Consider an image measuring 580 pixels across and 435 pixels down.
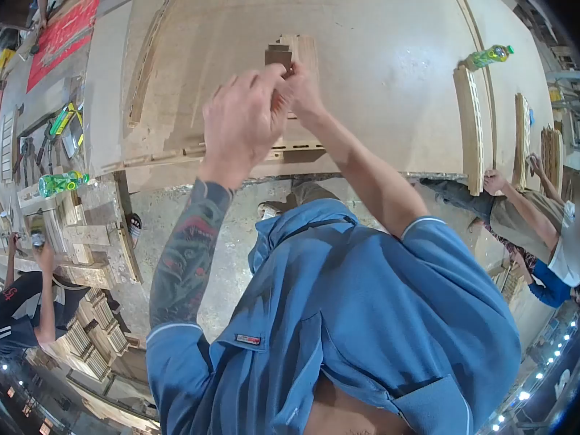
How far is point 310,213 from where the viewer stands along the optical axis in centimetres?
59.0

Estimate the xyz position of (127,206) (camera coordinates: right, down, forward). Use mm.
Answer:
(-1119, -80, 1239)

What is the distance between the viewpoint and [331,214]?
1.892 ft

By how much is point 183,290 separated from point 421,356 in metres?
0.262

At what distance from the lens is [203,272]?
0.826 feet

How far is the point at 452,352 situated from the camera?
5.08 inches

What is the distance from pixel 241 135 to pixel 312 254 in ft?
0.783

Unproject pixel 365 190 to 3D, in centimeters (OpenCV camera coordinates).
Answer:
(12.0, -4.2, 33.6)

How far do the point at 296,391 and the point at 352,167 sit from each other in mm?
310

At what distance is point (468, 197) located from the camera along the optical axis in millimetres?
899

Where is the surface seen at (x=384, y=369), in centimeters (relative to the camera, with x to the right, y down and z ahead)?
(8.0, 12.4, 13.9)

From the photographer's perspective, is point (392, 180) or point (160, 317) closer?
point (160, 317)

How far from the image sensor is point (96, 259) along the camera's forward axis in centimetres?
64.2

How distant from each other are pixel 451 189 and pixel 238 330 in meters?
1.291

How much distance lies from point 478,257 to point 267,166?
2.754 m

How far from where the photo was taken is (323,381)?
0.491ft

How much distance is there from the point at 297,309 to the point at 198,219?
158 mm

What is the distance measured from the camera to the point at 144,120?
1.520ft

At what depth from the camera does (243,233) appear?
1.439m
